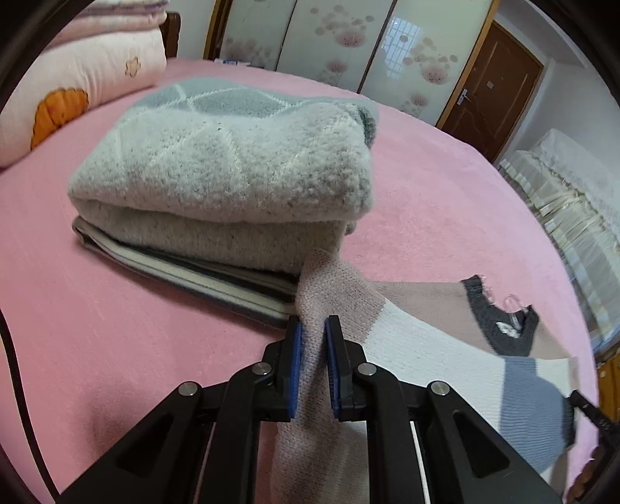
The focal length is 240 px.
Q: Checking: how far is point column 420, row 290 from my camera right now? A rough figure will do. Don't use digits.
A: eighteen centimetres
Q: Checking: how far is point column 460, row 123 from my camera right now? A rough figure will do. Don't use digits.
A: one hundred eighty-eight centimetres
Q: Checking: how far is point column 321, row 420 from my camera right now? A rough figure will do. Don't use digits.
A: ten centimetres
